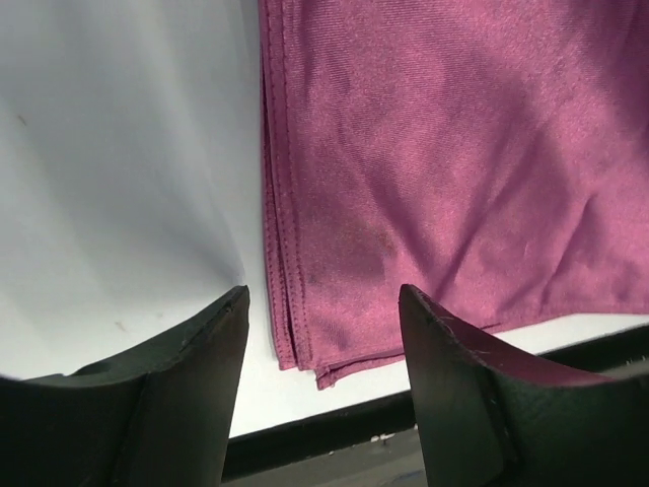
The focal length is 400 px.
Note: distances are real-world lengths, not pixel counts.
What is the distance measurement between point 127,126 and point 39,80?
0.021 m

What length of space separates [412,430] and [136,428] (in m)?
0.223

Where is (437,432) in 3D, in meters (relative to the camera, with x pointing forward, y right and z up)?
(0.100, 0.028, -0.049)

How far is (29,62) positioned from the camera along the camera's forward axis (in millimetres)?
95

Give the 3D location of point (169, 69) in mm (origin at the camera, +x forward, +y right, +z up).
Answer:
(103, -41, 44)

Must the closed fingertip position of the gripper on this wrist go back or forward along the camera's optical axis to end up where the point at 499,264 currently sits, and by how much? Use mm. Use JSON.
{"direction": "forward", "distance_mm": 35}

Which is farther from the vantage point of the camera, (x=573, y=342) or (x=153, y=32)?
(x=573, y=342)

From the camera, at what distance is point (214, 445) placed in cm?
10.4

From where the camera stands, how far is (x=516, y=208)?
0.551 ft

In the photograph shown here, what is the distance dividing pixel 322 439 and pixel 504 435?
19.5 cm

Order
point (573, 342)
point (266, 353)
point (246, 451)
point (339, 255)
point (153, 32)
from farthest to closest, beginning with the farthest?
point (573, 342) > point (246, 451) > point (266, 353) > point (339, 255) > point (153, 32)

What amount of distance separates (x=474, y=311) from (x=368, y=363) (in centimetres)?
5.9

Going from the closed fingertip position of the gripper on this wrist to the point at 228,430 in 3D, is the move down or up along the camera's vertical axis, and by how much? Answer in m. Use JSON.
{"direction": "down", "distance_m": 0.041}

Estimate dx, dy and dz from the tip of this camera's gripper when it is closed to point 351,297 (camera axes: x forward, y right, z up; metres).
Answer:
(0.020, 0.012, -0.007)

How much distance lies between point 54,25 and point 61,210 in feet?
0.163

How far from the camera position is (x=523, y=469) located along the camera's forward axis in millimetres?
62

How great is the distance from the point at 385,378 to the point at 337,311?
67 mm

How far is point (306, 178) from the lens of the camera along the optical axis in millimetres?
131

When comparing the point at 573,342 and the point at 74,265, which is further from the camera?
the point at 573,342

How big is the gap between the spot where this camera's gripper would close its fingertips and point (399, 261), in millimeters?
36

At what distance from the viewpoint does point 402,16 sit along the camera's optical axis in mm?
111

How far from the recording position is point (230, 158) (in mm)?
121

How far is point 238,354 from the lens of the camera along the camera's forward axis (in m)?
0.130

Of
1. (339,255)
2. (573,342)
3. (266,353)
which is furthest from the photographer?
(573,342)

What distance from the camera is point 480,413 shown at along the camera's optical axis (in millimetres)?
72

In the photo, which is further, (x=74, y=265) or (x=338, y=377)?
(x=338, y=377)

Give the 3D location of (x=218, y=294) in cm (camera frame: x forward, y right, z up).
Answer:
(14.8, -4.1, -2.1)
